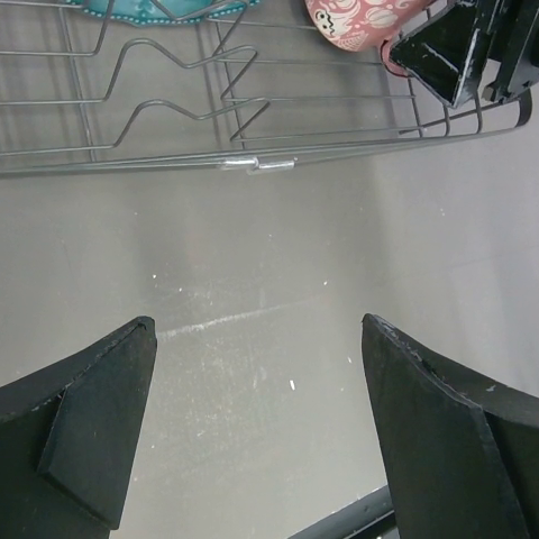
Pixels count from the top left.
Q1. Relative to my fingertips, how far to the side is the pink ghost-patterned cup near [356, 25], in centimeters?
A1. right: 7.8

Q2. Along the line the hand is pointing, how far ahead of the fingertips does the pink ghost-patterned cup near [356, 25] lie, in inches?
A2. 11.5

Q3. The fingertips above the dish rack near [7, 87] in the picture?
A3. Nope

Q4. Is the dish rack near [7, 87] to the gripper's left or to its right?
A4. left

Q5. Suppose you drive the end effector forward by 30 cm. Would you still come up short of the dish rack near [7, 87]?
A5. Nope

